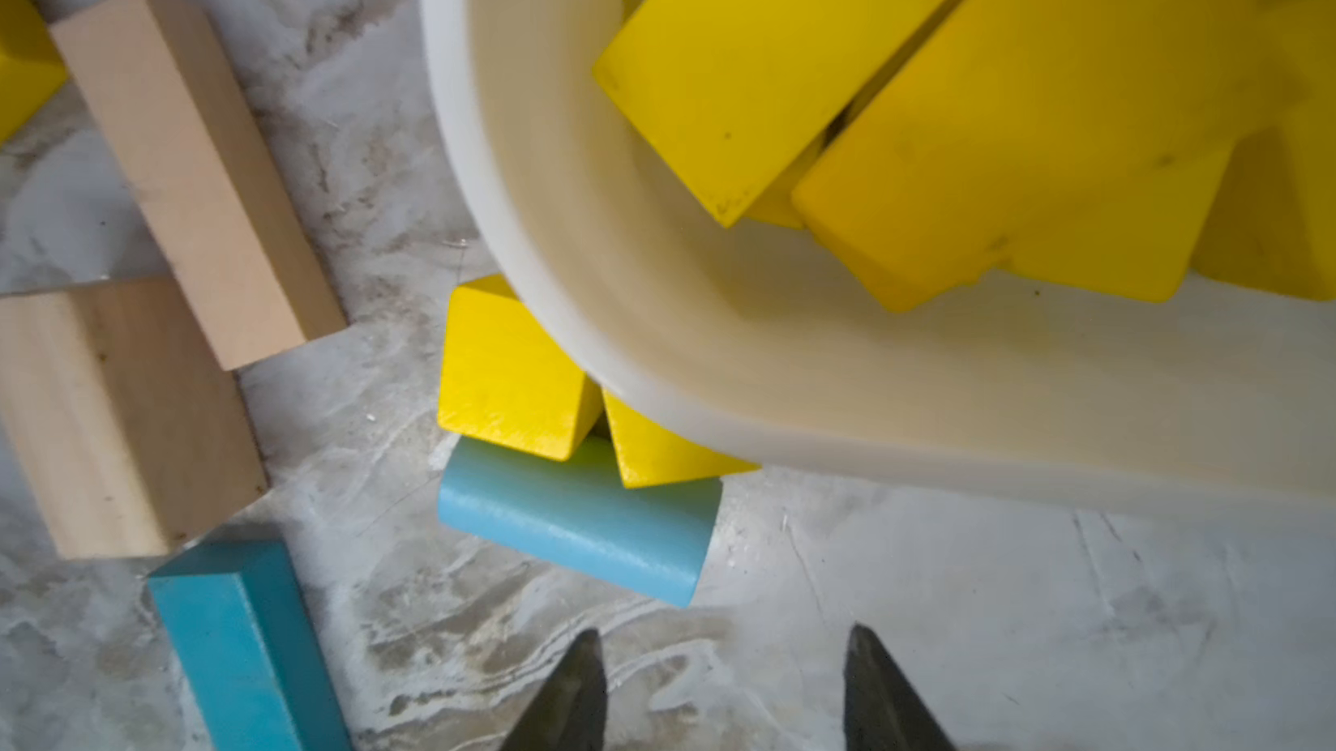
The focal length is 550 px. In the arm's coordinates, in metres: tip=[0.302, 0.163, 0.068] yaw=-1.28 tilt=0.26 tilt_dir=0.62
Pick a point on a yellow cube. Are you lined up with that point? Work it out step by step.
Yellow cube: at (1302, 235)
Spot straight below the gripper: (747, 503)
Gap right in the picture ≈ 0.097 m
Gap up in the picture ≈ 0.068 m
Picture right, in the arm's axes = (cos(yaw), sin(yaw)) = (cos(-1.28), sin(-1.28)) = (0.287, -0.958)
Picture up, in the arm's axes = (-sin(yaw), cos(yaw)) = (0.958, 0.287)
Move = gap right · picture right + gap up · picture up = 0.097 · (0.287, -0.958) + 0.068 · (0.958, 0.287) = (0.093, -0.073) m
New position = tip + move = (0.302, 0.163) + (0.093, -0.073) = (0.395, 0.090) m
Length of the move = √(0.093² + (-0.073)²) = 0.118 m
Lined up (within 0.02 m)? 0.118 ≥ 0.02, so no
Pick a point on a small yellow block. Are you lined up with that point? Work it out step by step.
Small yellow block: at (519, 397)
Spot straight below the gripper: (747, 503)
Gap right in the picture ≈ -0.046 m
Gap up in the picture ≈ 0.037 m
Picture right, in the arm's axes = (cos(yaw), sin(yaw)) = (cos(-1.28), sin(-1.28)) = (0.287, -0.958)
Picture up, in the arm's axes = (-sin(yaw), cos(yaw)) = (0.958, 0.287)
Move = gap right · picture right + gap up · picture up = -0.046 · (0.287, -0.958) + 0.037 · (0.958, 0.287) = (0.022, 0.055) m
New position = tip + move = (0.302, 0.163) + (0.022, 0.055) = (0.324, 0.218) m
Length of the move = √(0.022² + 0.055²) = 0.059 m
Lined up (within 0.02 m)? 0.059 ≥ 0.02, so no
